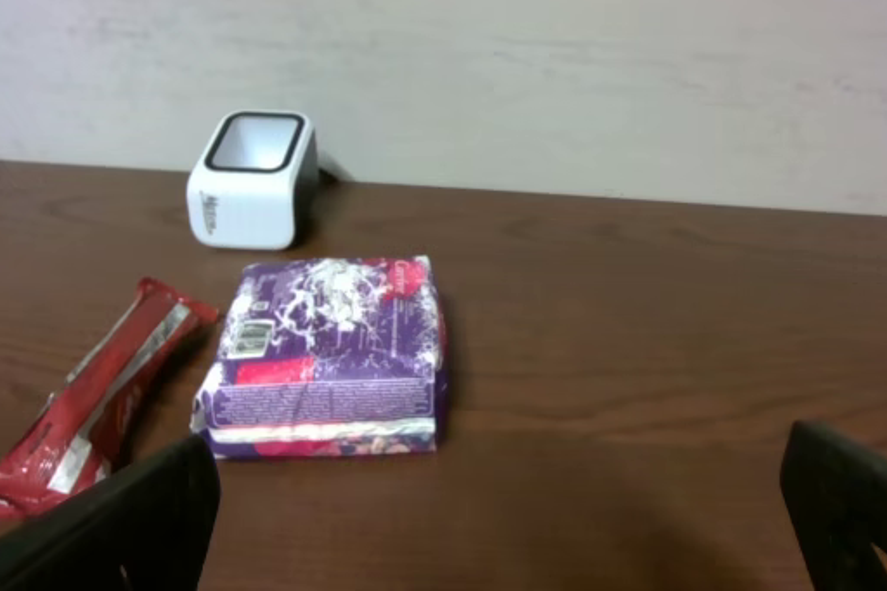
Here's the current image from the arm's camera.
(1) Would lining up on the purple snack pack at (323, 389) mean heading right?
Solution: no
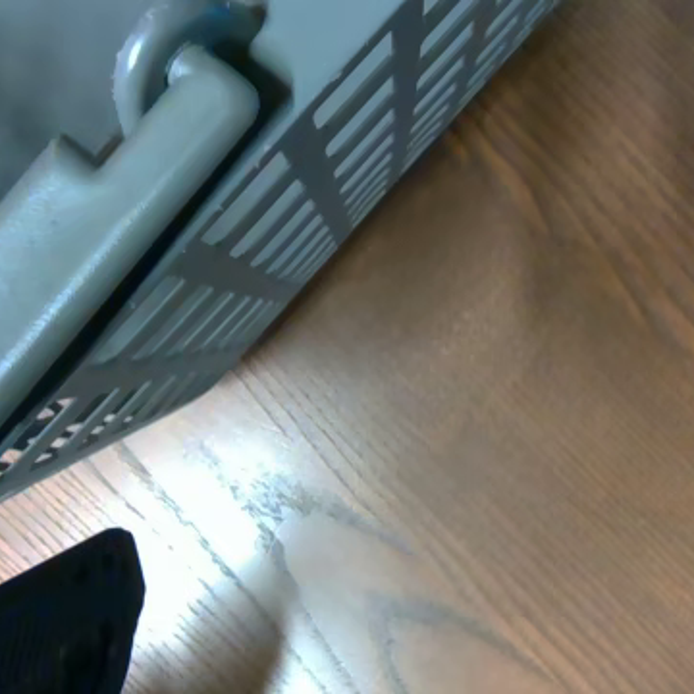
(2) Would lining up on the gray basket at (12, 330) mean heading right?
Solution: no
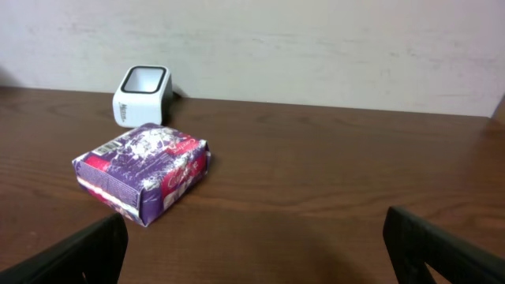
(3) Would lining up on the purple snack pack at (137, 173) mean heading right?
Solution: no
